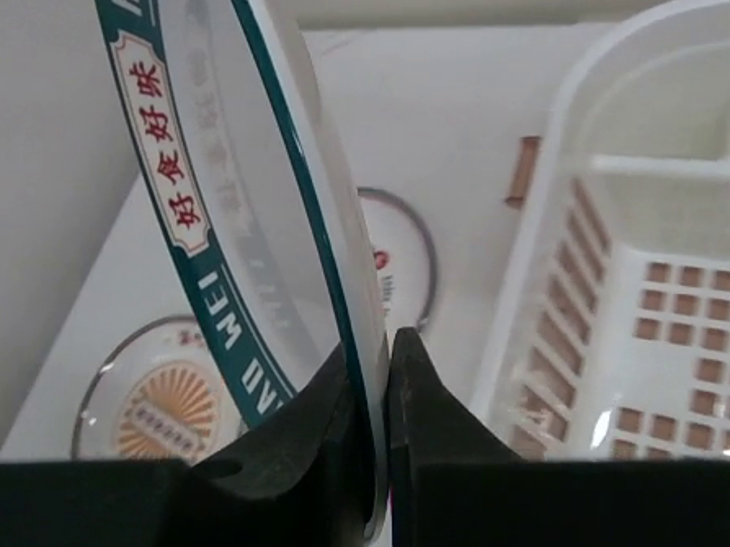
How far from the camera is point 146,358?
64.8 cm

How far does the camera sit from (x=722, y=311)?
41.9 centimetres

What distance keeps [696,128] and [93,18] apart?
67.8cm

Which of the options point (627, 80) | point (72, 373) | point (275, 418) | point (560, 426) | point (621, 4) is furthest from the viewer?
point (72, 373)

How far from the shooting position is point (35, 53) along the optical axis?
2.358 ft

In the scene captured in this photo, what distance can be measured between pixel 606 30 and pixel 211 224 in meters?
0.476

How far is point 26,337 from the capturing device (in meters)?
0.769

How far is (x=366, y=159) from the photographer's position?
0.629 metres

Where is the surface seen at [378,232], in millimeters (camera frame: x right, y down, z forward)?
(12, -37, 587)

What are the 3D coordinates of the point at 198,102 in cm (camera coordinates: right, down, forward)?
(-5.2, -5.4, 20.6)

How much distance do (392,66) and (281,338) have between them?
1.667ft

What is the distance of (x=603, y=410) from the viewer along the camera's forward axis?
429 mm

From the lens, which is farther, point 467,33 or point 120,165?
point 120,165

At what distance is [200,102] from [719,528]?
19.9cm

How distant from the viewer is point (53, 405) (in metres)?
0.694

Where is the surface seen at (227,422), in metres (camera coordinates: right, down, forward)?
(-0.120, 0.130, 0.578)

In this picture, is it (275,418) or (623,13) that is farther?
(623,13)

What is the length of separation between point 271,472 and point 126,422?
24.03 inches

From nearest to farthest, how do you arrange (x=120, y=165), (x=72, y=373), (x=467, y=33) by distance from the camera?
(x=467, y=33) → (x=72, y=373) → (x=120, y=165)

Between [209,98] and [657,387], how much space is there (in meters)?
0.352

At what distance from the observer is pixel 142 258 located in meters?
0.720

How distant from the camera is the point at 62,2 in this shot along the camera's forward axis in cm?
73.2

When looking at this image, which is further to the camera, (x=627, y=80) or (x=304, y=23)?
(x=304, y=23)
